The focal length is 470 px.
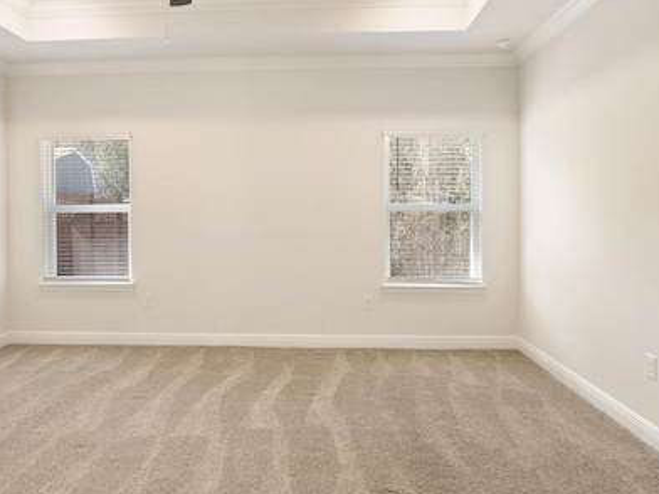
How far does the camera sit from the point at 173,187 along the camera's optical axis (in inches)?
168

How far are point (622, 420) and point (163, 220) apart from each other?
3705mm

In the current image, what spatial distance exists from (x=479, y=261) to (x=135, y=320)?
10.4ft

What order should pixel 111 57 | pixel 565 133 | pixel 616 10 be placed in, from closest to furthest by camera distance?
pixel 616 10, pixel 565 133, pixel 111 57

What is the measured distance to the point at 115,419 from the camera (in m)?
2.82

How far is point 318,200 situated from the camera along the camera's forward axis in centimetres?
425

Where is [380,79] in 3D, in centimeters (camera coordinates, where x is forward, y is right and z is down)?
(418, 45, -150)

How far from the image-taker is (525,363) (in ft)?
12.9

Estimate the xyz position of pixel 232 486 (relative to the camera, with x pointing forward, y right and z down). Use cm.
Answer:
(216, -44, 106)

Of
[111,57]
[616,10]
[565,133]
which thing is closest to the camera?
[616,10]

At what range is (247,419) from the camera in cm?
285

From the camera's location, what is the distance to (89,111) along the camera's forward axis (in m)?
4.23

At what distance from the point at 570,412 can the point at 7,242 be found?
4.78 meters

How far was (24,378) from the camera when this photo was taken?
136 inches

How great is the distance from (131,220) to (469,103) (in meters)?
3.24

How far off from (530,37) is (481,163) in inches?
42.2

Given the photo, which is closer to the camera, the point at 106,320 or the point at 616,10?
the point at 616,10

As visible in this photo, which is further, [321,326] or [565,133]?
[321,326]

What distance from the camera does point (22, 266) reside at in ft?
14.2

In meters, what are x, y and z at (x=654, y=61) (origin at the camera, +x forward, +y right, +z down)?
(2.45, 1.65, -0.96)

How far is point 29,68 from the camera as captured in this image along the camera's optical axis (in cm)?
418

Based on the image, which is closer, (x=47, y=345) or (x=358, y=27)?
(x=358, y=27)

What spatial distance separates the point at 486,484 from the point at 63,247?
4.05m
